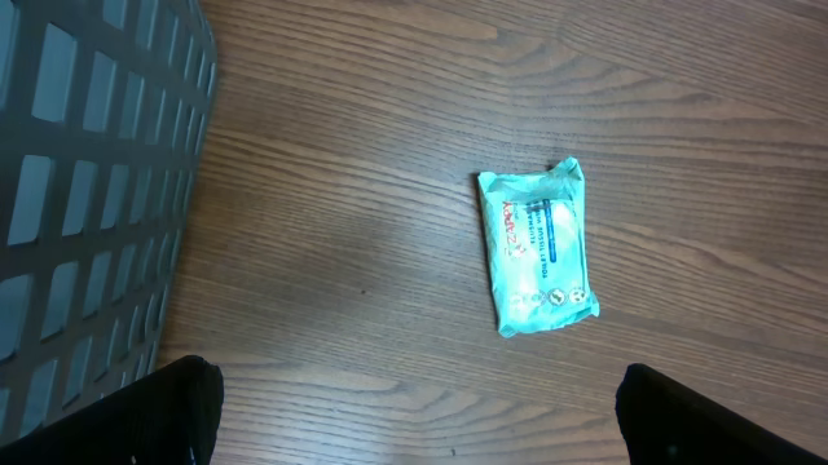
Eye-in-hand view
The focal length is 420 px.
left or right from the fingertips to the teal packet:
right
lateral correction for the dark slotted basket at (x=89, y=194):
left: 11.7 cm
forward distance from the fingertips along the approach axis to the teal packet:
20.1 cm
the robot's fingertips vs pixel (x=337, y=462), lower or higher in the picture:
higher
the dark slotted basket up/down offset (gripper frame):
up: 1.9 cm
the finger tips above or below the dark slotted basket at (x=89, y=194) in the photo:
below
